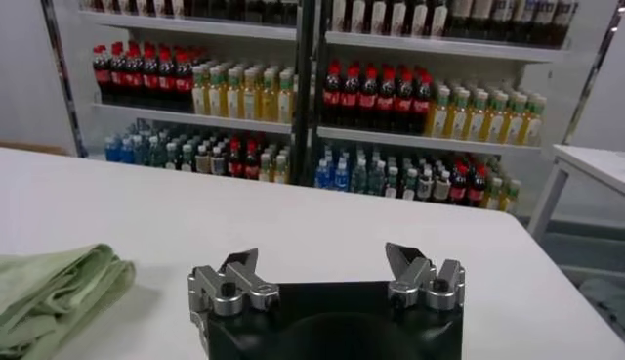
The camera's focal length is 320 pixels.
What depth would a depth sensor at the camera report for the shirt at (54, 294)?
33 centimetres

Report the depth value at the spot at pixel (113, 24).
128 centimetres

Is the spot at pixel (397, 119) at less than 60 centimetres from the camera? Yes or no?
no

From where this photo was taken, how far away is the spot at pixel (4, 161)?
65 centimetres

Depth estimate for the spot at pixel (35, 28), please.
194 centimetres

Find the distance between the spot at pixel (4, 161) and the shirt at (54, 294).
51 centimetres

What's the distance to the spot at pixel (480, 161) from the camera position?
144 centimetres

